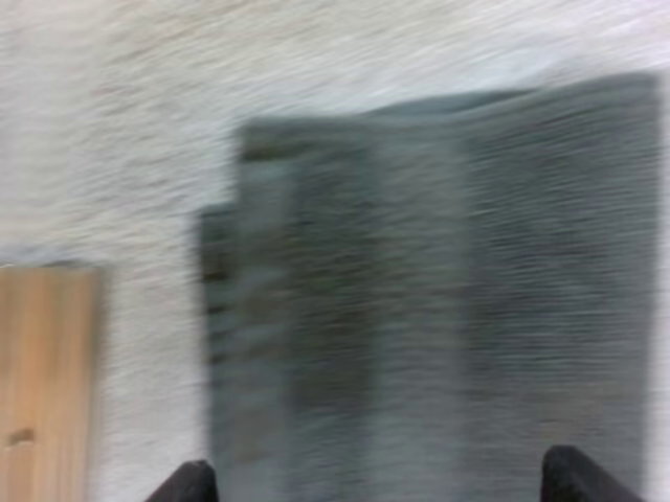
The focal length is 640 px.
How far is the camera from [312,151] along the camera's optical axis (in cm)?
21.1

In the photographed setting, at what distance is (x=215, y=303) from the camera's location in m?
0.219

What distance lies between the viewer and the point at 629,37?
199 mm

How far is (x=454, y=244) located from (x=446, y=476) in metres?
0.077

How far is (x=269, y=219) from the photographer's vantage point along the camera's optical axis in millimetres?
214

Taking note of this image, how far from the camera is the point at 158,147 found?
0.720 ft

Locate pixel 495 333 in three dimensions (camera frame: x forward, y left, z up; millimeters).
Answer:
(207, -48, -23)

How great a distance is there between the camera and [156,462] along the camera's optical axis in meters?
0.227

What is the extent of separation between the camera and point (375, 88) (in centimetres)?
20.9

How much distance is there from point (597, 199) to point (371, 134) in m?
0.074

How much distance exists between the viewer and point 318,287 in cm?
21.3

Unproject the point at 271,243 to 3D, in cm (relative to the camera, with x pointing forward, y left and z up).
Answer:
(21.5, 2.6, 0.6)

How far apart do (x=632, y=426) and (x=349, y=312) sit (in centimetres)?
9.8

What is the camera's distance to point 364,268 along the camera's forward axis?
8.29 inches

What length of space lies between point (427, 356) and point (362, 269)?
0.117 ft

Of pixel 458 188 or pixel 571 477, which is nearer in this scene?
pixel 571 477

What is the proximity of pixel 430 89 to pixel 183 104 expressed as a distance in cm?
8.3

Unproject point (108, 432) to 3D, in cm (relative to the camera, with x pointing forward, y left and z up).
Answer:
(22.8, 8.5, -6.0)

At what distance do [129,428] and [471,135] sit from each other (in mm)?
155

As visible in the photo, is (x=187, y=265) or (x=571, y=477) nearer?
(x=571, y=477)
